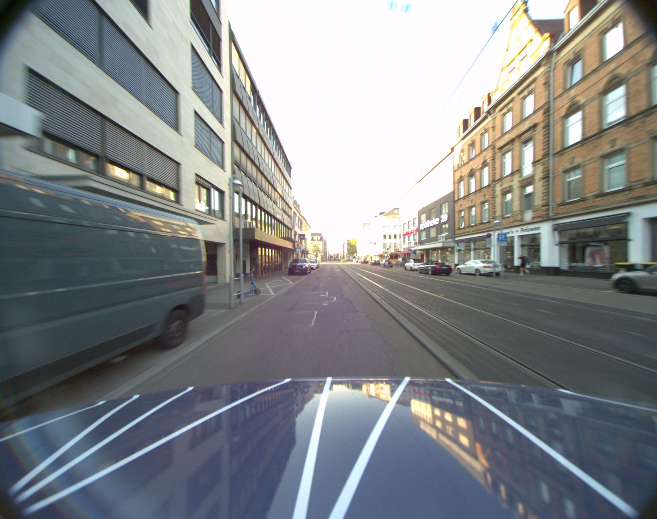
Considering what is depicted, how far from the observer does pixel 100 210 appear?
291 cm

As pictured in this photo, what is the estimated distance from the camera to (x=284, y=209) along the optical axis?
32652 millimetres

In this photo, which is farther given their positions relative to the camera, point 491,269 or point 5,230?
point 491,269

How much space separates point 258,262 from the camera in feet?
68.7

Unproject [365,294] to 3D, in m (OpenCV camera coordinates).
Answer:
(1.60, 1.46, 10.39)

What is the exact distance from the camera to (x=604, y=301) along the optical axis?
27.6ft

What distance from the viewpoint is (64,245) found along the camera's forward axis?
7.99 ft

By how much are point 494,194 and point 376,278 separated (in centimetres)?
1617

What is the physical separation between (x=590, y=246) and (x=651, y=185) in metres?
4.49

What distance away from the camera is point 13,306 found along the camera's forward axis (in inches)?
80.2

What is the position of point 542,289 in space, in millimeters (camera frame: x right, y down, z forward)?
(10798, 1403, 11705)

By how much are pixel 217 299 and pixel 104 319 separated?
7.34 meters

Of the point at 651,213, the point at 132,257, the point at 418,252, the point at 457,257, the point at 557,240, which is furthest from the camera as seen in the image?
the point at 418,252

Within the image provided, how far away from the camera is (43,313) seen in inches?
88.1

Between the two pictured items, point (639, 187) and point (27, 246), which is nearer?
point (27, 246)

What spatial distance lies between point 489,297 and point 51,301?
11067 millimetres

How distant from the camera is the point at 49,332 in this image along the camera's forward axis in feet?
7.48

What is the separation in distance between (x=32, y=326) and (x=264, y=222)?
22.1m

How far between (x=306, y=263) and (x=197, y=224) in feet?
48.7

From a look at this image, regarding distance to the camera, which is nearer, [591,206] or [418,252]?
[591,206]

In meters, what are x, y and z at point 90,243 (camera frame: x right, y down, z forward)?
(-2.81, -0.22, 2.71)

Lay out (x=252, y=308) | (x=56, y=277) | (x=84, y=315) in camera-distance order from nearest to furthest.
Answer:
1. (x=56, y=277)
2. (x=84, y=315)
3. (x=252, y=308)

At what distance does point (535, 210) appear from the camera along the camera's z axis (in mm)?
18281
